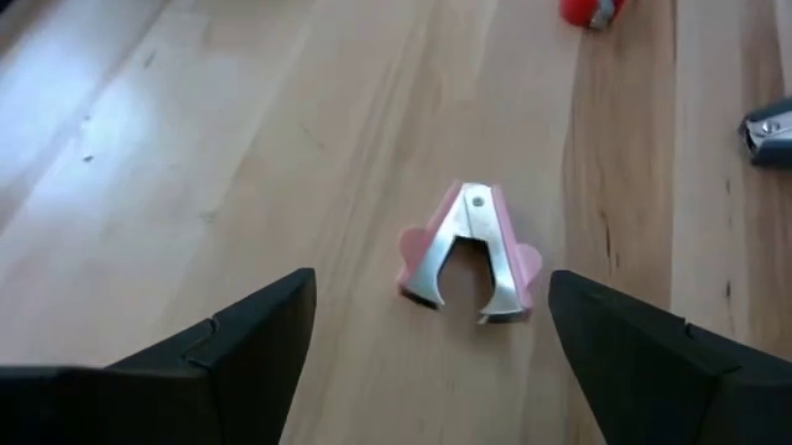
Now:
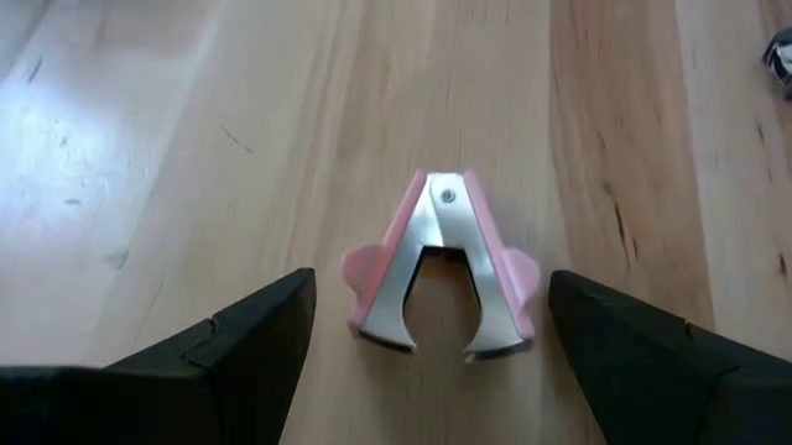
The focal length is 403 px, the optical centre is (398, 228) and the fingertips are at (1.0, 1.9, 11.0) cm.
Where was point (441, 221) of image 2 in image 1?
[471, 219]
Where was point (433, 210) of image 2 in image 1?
[465, 211]
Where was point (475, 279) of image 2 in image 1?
[492, 264]
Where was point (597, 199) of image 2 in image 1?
[593, 220]
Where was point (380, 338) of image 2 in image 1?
[418, 295]
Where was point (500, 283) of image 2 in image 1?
[511, 268]
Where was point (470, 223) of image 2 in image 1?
[493, 223]
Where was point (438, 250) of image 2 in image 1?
[467, 240]
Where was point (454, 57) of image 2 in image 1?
[493, 95]
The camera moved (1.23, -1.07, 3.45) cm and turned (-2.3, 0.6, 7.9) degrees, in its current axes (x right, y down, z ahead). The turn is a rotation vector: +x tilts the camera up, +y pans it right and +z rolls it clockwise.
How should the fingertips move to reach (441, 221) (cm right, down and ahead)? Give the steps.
Match in image 1: (471, 219)
Lens distortion: small
Without the rotation = (471, 219) rotated by (2.3, -0.6, -7.9) degrees = (464, 193)
Disparity in y = 193 - 221 = -28 px
Pixels from centre = 193 - 228 = -35 px
Depth = (focal length · move down - pixels from centre · move ahead) / disparity = (403 · (-1.07) - (-35) · 3.45) / (-28) = (-431.21 - (-120.75)) / (-28) = -310.46 / (-28) = 11.1 cm
Right of the camera = (x - centre x) · depth / focal length = (441 - 398) · 11.1 / 403 = 1.2 cm
Down from the camera = (y - centre y) · depth / focal length = (221 - 228) · 11.1 / 403 = -0.2 cm
Offset = (right, down, depth) - fingertips = (1.2, -0.2, 11.1) - (1.0, 1.9, 11.0) = (0.2, -2.1, 0.1) cm
If I closed now, would that point be between the fingertips? no
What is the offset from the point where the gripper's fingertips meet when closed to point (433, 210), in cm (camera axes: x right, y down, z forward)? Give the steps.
Match in image 1: (465, 211)
Lens distortion: small
Without the rotation = (465, 211) rotated by (2.3, -0.6, -7.9) degrees = (457, 186)
Disparity in x = 457 - 433 = 24 px
Pixels from centre = 457 - 398 = 59 px
Depth = (focal length · move right - pixels from centre · move ahead) / disparity = (403 · 1.23 - 59 · 3.45) / 24 = (495.69 - 203.55) / 24 = 292.14 / 24 = 12.2 cm
Right of the camera = (x - centre x) · depth / focal length = (433 - 398) · 12.2 / 403 = 1.1 cm
Down from the camera = (y - centre y) · depth / focal length = (210 - 228) · 12.2 / 403 = -0.5 cm
Offset = (right, down, depth) - fingertips = (1.1, -0.5, 12.2) - (1.0, 1.9, 11.0) = (0.1, -2.4, 1.2) cm
If I closed now, would that point be between the fingertips? no
